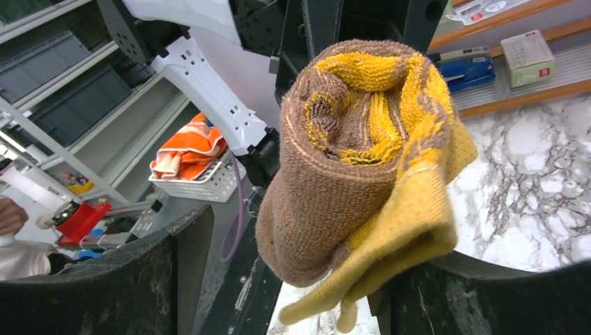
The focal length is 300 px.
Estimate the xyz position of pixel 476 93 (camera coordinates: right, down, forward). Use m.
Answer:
(0.317, -0.136, 0.531)

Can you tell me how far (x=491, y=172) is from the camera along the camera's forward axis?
1.380ft

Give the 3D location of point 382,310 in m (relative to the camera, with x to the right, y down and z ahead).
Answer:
(0.029, 0.048, 0.102)

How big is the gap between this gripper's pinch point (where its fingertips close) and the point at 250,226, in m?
0.472

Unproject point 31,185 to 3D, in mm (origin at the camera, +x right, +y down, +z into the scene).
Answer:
(-767, 47, 859)

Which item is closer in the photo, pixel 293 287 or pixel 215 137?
pixel 293 287

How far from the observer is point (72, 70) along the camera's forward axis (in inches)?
72.41

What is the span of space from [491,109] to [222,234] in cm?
54.5

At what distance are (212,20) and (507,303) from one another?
33.7cm

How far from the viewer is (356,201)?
0.083 metres

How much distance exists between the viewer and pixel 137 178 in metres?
2.220

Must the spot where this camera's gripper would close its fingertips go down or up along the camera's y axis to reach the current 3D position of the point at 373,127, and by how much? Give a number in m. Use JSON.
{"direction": "up", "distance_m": 0.030}

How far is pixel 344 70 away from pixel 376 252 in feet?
0.171

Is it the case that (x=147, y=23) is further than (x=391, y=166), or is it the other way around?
(x=147, y=23)

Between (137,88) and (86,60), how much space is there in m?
0.362

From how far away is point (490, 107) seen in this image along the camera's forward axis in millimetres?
474

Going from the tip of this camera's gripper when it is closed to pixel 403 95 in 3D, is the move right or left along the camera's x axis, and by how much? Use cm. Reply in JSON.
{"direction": "right", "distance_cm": 3.6}

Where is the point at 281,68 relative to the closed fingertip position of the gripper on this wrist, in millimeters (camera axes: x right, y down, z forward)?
(-3, -76, 21)

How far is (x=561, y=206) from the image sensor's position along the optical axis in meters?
0.344

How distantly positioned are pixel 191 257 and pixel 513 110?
0.546m

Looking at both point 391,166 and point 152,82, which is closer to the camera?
point 391,166

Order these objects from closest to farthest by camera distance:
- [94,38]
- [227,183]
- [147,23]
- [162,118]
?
[147,23] < [227,183] < [94,38] < [162,118]

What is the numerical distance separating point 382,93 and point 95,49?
251.3 centimetres

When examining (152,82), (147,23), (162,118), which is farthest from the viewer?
(162,118)

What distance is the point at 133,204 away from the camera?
93.5 centimetres

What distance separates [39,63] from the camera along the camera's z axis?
5.654ft

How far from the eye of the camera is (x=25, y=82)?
1.652m
